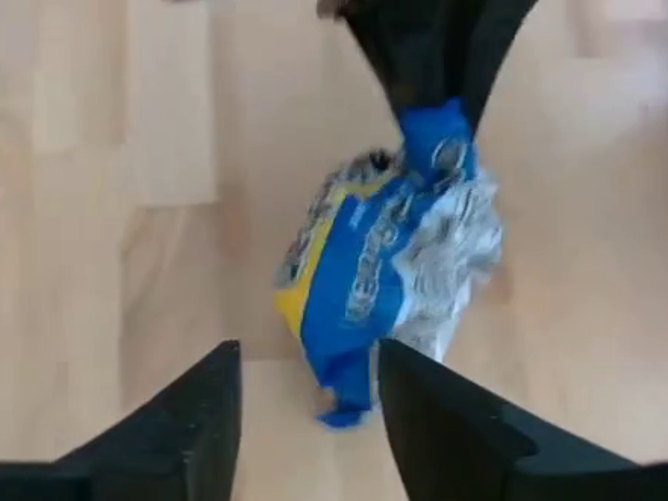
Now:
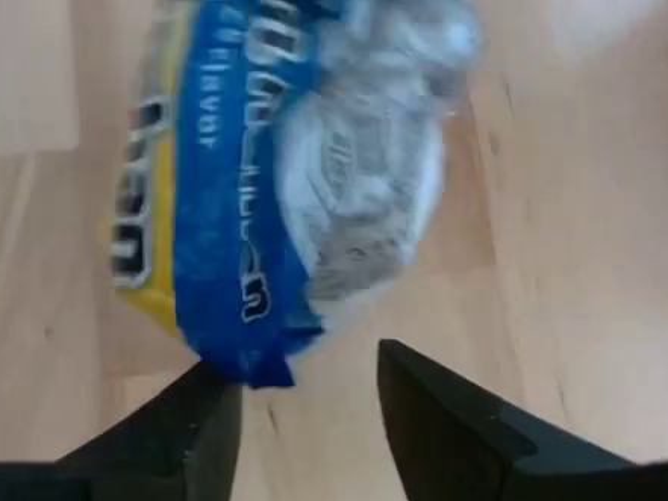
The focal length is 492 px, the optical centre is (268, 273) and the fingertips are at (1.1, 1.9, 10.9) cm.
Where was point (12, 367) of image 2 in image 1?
[164, 349]
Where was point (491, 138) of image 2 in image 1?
[511, 209]
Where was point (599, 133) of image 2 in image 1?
[592, 212]
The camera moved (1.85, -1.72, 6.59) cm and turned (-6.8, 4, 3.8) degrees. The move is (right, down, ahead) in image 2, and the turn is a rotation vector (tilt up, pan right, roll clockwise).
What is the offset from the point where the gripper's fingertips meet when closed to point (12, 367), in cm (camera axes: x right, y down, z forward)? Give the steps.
Match in image 1: (164, 349)
Lens distortion: small
Without the rotation = (164, 349) rotated by (6.8, -4, -3.8) degrees = (132, 299)
Shift in x = 132 - 12 = 120 px
Pixels from centre = 132 - 268 = -136 px
Depth = (focal length * move right - pixels from centre * move ahead) / shift = (492 * 1.85 - (-136) * 6.59) / 120 = (910.2 - (-896.24)) / 120 = 1806.44 / 120 = 15.1 cm
Right of the camera = (x - centre x) * depth / focal length = (12 - 268) * 15.1 / 492 = -7.9 cm
Down from the camera = (y - centre y) * depth / focal length = (367 - 273) * 15.1 / 492 = 2.9 cm
From the fingertips = (right, down, depth) - fingertips = (-7.9, 2.9, 15.1) - (1.1, 1.9, 10.9) = (-9.0, 1.0, 4.2) cm
Is that point where the fingertips would close? no
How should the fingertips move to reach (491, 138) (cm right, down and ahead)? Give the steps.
Match in image 1: (511, 209)
Lens distortion: small, but the shift is too small to rely on once the turn is undone
Depth ~ 18.2 cm
Right of the camera = (x - centre x) * depth / focal length = (491 - 268) * 18.2 / 492 = 8.2 cm
Down from the camera = (y - centre y) * depth / focal length = (138 - 273) * 18.2 / 492 = -5.0 cm
From the fingertips = (right, down, depth) - fingertips = (8.2, -5.0, 18.2) - (1.1, 1.9, 10.9) = (7.1, -6.9, 7.3) cm
Is that point where the fingertips would close? no
